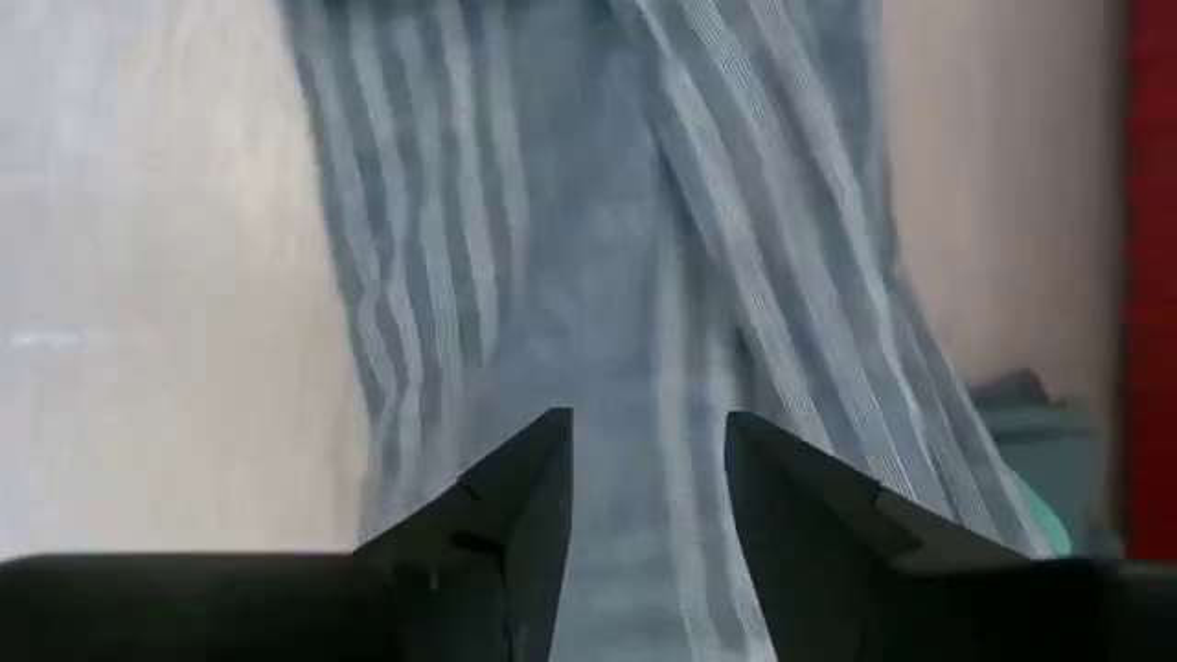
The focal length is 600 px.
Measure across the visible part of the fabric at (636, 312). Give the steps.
Physical span ~ 21.1 cm
Edge pixels: (358, 355), (897, 272)
Span in the image = sqrt((897 - 358)**2 + (355 - 272)**2) = 545 px
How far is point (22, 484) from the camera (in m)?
0.213
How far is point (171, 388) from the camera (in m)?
0.221
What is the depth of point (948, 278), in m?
0.288
